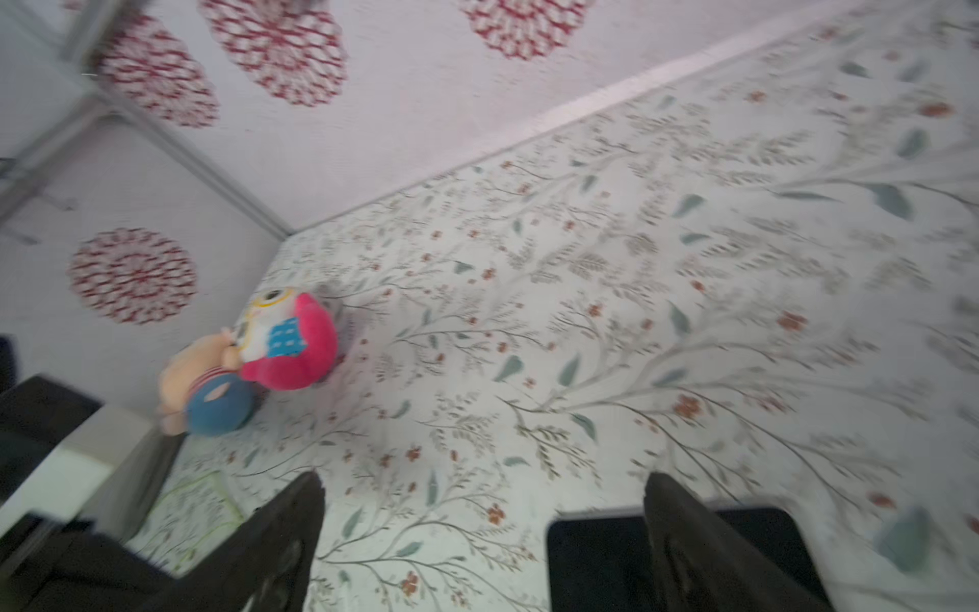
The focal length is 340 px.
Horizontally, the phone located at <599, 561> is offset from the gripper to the right.
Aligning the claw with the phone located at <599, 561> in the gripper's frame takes 7.3 cm right and 15.3 cm down.
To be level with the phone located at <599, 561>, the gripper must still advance 6.6 cm.
